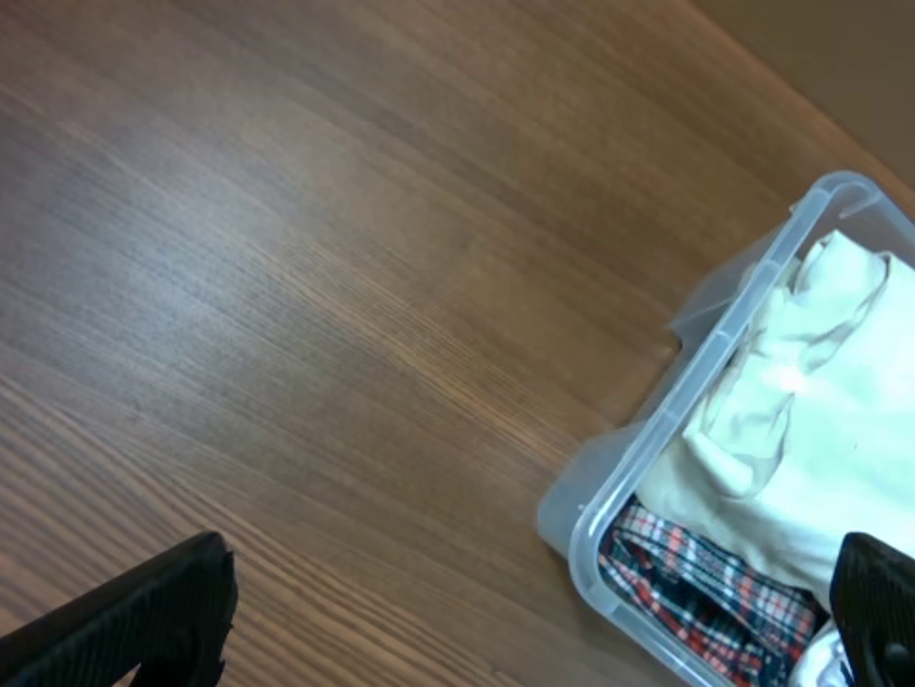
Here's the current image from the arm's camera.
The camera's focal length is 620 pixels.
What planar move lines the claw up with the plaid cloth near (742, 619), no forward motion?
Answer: It needs 4.6 inches to the right and 8.8 inches down.
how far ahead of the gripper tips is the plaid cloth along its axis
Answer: I'd say 7.0 inches.
